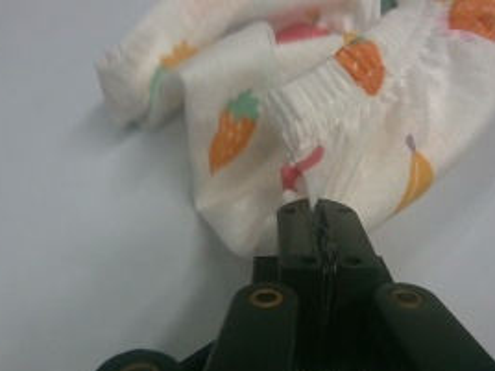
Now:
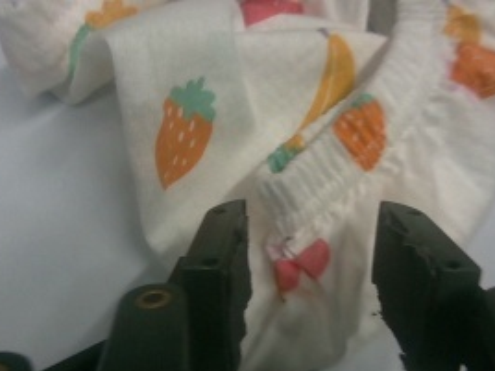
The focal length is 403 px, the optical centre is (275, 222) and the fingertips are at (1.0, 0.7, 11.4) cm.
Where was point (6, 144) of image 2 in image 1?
[103, 165]
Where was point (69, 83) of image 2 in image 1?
[148, 113]
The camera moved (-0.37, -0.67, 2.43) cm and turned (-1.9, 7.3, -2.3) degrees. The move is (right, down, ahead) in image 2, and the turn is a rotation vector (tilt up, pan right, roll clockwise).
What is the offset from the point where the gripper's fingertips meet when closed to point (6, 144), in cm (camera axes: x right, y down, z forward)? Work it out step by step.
Same point in image 1: (103, 165)
Lens distortion: small
Corrected for the turn = (103, 165) rotated by (1.9, -7.3, 2.3) degrees = (40, 139)
Parallax in x = 40 - 6 = 34 px
Pixels from centre = 40 - 275 = -235 px
Depth = (focal length × move right - pixels from centre × move ahead) / parallax = (403 × (-0.37) - (-235) × 2.43) / 34 = (-149.11 - (-571.05)) / 34 = 421.94 / 34 = 12.4 cm
Right of the camera = (x - centre x) × depth / focal length = (6 - 275) × 12.4 / 403 = -8.3 cm
Down from the camera = (y - centre y) × depth / focal length = (144 - 222) × 12.4 / 403 = -2.4 cm
Offset = (right, down, depth) - fingertips = (-8.3, -2.4, 12.4) - (1.0, 0.7, 11.4) = (-9.3, -3.1, 1.0) cm
Would the fingertips close on that exact spot? no
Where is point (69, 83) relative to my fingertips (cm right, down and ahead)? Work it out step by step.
Same point in image 1: (148, 113)
Lens distortion: small, but the point shifts too little to triangulate reliably
Depth ≈ 12.2 cm
Right of the camera = (x - centre x) × depth / focal length = (69 - 275) × 12.2 / 403 = -6.2 cm
Down from the camera = (y - centre y) × depth / focal length = (83 - 222) × 12.2 / 403 = -4.2 cm
Offset = (right, down, depth) - fingertips = (-6.2, -4.2, 12.2) - (1.0, 0.7, 11.4) = (-7.2, -4.9, 0.8) cm
Would the fingertips close on that exact spot? no
